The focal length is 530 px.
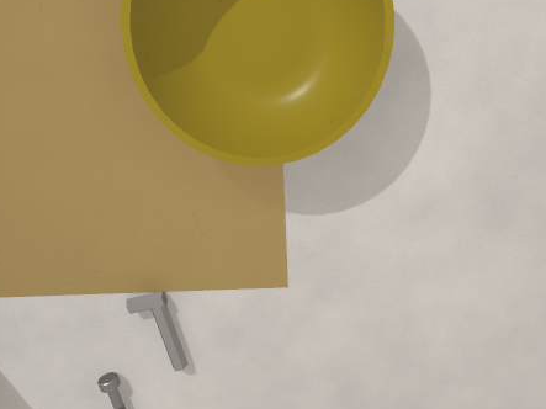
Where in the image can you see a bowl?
(258, 35)

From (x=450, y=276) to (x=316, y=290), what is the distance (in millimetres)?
60

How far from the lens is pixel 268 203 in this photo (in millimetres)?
222

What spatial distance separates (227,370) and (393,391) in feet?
0.27

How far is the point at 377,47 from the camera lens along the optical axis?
0.18 meters

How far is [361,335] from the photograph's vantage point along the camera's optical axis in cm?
24.3

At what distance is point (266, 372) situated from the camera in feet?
0.82

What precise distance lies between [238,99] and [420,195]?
8.5 centimetres

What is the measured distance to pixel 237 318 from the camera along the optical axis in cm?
24.1

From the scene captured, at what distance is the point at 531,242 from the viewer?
8.91 inches

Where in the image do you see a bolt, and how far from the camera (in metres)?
(111, 387), 0.244 metres

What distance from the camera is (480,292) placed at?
0.770ft

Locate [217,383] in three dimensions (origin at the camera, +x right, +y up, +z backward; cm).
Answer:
(-2.7, -8.7, -25.3)

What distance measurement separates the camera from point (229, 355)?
24.7cm

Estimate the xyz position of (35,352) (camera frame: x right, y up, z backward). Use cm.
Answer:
(-11.2, -7.0, -24.9)

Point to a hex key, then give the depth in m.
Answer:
(163, 324), 0.235 m
